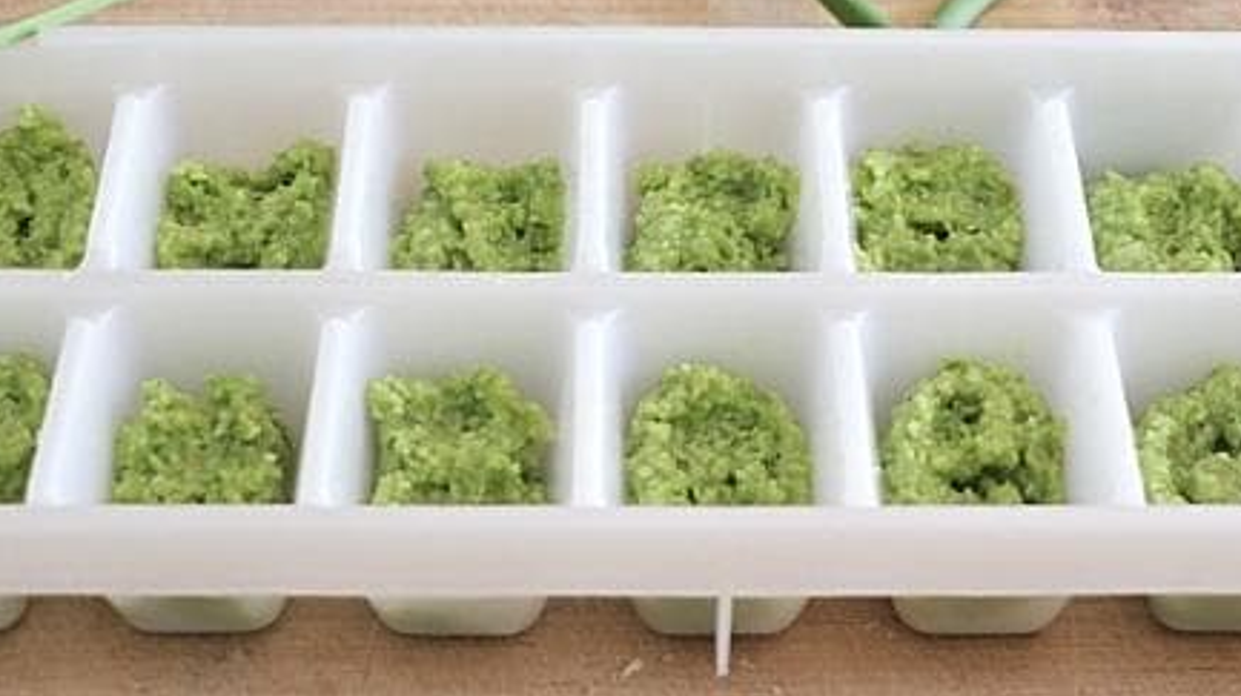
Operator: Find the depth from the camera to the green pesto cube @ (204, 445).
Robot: 54.1cm
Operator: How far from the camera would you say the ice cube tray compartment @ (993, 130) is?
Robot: 59.4cm
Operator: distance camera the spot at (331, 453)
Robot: 53.6cm
